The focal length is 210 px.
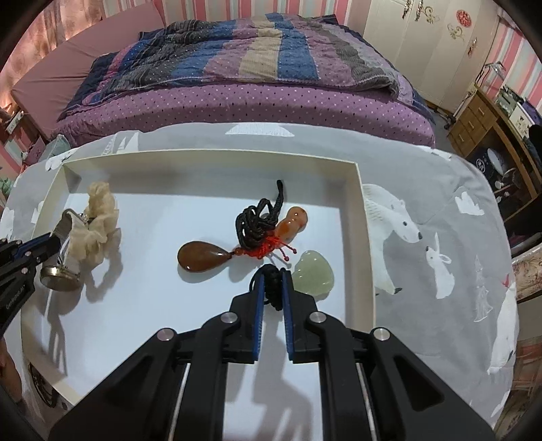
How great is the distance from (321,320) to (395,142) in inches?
9.88

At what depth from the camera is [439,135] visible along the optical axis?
147.4cm

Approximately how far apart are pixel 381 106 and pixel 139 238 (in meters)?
0.934

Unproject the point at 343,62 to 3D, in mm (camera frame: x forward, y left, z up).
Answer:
(740, -344, 768)

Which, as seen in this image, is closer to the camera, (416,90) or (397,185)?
(397,185)

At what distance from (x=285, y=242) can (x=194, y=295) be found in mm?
79

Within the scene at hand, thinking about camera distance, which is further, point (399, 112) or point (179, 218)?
point (399, 112)

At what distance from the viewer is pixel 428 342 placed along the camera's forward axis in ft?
0.407

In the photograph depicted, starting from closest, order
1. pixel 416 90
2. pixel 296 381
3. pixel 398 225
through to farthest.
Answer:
pixel 296 381 < pixel 398 225 < pixel 416 90

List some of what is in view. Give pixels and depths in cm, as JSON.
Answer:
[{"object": "orange gourd", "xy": [293, 224], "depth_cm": 16.1}, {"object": "pale green pendant", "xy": [313, 275], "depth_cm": 13.9}, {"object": "brown teardrop pendant", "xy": [200, 256], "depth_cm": 14.2}]

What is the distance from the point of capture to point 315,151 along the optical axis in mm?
200

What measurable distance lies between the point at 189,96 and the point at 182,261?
0.822m

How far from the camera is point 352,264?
148 millimetres

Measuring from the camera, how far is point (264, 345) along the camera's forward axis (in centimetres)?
12.8

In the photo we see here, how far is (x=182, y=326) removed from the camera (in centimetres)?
12.9

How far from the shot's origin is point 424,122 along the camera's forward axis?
68.7 cm

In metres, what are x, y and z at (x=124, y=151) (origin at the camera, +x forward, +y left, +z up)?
(0.190, 0.173, 0.084)

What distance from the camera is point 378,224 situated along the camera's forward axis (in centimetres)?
16.8
